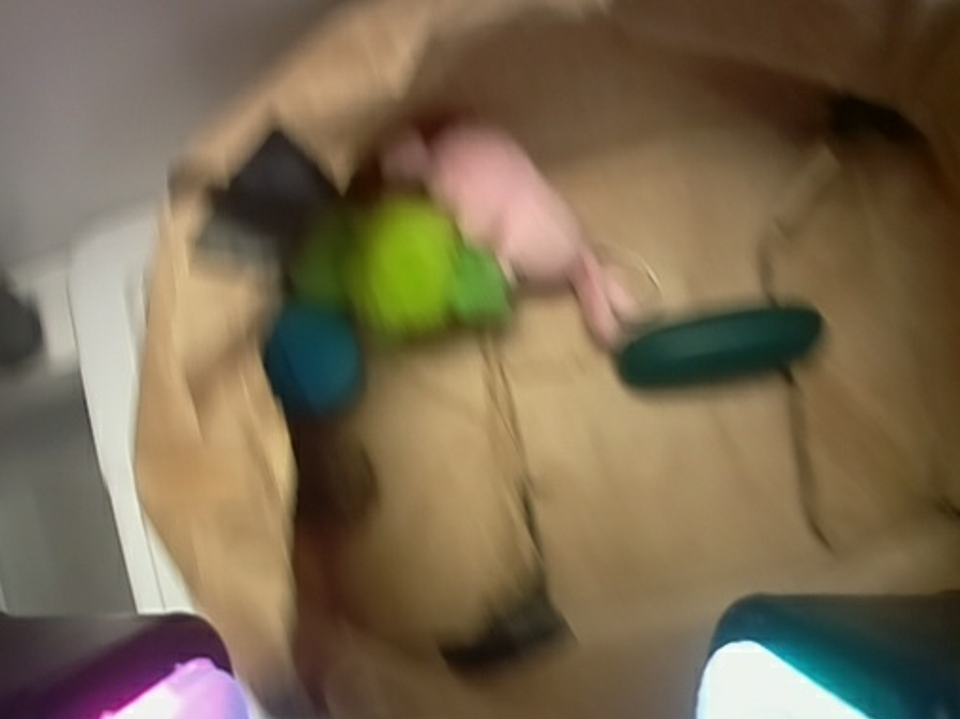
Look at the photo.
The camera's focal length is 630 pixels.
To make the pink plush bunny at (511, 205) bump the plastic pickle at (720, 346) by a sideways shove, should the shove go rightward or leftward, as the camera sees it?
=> Rightward
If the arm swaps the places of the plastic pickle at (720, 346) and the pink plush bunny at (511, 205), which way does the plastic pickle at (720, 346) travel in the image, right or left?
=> Left
